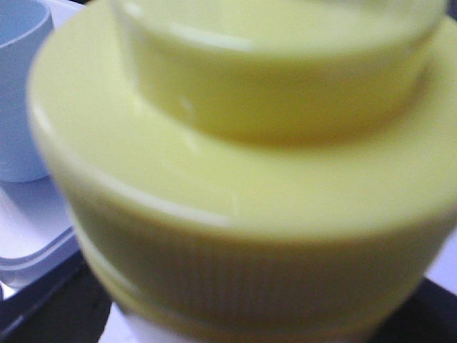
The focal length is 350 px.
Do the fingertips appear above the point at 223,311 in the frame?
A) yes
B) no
A
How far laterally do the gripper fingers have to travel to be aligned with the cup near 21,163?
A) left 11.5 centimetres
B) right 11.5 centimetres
A
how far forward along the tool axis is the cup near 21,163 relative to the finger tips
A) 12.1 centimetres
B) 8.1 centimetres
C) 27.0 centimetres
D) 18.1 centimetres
B
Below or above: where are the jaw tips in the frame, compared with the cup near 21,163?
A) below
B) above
A
